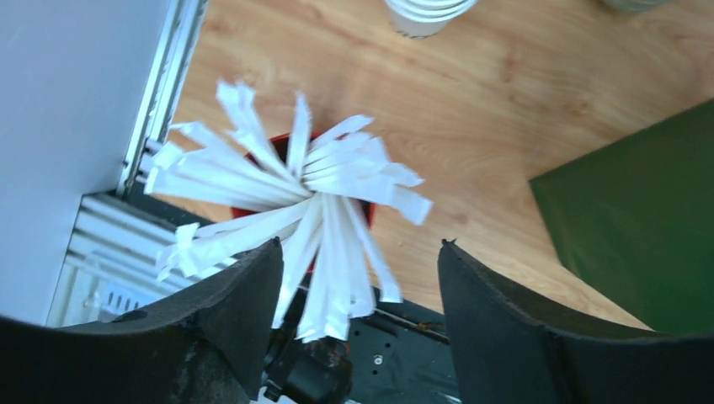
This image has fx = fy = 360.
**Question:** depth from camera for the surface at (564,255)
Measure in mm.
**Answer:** approximately 390 millimetres

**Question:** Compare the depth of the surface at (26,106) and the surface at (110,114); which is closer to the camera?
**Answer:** the surface at (26,106)

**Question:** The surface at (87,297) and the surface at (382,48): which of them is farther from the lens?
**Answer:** the surface at (87,297)

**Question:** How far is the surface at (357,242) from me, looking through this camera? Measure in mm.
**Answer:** approximately 242 millimetres

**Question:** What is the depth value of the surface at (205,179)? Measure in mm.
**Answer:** approximately 224 millimetres

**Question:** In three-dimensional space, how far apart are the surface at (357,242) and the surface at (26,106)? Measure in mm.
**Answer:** approximately 322 millimetres

